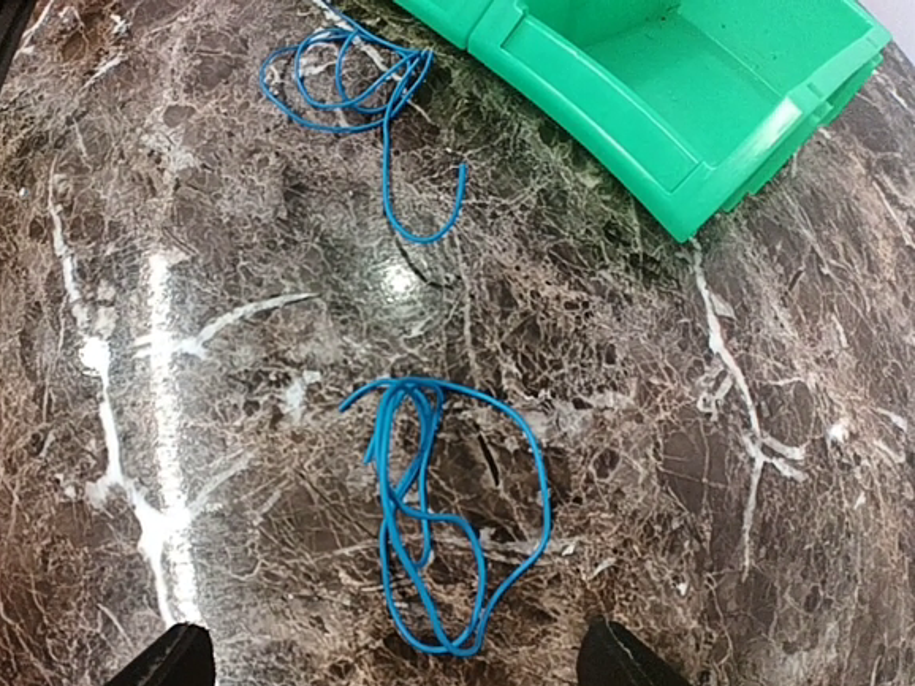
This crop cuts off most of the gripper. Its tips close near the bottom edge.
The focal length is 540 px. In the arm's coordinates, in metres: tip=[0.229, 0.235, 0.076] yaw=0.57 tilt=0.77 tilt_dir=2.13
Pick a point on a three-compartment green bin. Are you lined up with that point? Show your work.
Three-compartment green bin: at (690, 95)
Where the gripper would land if lowered straight down: (394, 621)
Offset right in the image ≈ 0.151 m
Offset up in the image ≈ 0.228 m
Image right, in the arm's axes = (cos(yaw), sin(yaw)) = (cos(0.57), sin(0.57)) = (0.842, 0.540)
Image up, in the arm's axes = (-sin(yaw), cos(yaw)) = (-0.540, 0.842)
Move = offset right × image right + offset up × image up = 0.151 × (0.842, 0.540) + 0.228 × (-0.540, 0.842) = (0.004, 0.274) m
New position = tip + move = (0.229, 0.235) + (0.004, 0.274) = (0.233, 0.509) m
Distance to move = √(0.004² + 0.274²) = 0.274 m
Lined up (within 0.02 m)? 0.274 ≥ 0.02, so no
